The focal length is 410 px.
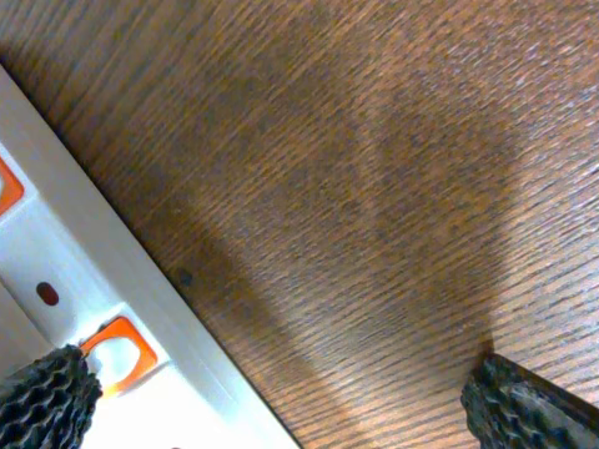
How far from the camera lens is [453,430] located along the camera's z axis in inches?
4.31

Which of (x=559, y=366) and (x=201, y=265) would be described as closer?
(x=559, y=366)

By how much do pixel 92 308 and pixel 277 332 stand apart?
0.05 m

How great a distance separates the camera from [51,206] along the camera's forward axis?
0.338 ft

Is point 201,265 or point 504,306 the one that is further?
point 201,265

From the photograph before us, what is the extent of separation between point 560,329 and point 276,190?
0.242ft

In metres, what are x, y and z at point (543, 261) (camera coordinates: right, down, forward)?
(0.053, 0.008, 0.090)

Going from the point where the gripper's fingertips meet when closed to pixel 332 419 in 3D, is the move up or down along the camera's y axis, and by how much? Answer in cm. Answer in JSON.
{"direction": "down", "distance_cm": 2.4}

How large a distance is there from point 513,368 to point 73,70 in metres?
0.13

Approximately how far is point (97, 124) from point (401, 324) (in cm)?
10.1

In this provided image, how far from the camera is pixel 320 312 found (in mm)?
111

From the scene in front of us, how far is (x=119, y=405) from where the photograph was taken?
0.351ft

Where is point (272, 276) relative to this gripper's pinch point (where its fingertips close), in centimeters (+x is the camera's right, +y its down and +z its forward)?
(-0.4, -2.0, 1.7)

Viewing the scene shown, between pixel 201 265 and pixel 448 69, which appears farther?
pixel 201 265

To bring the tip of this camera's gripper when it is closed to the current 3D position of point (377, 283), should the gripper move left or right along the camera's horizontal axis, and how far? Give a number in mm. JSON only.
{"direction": "right", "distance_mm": 23}

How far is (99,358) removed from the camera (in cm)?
10.5

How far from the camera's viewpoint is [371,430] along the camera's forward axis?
118 millimetres

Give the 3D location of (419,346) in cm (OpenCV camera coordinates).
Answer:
(3.1, 3.1, 10.5)

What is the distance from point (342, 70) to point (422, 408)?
90 mm

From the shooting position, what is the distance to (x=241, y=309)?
119 millimetres

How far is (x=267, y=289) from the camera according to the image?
0.11 meters

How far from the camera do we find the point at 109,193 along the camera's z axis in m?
0.12

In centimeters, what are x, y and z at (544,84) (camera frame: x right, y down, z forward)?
(4.8, -2.7, 8.0)

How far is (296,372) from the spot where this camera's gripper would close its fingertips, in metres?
0.03

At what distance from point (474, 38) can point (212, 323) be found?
10.1cm
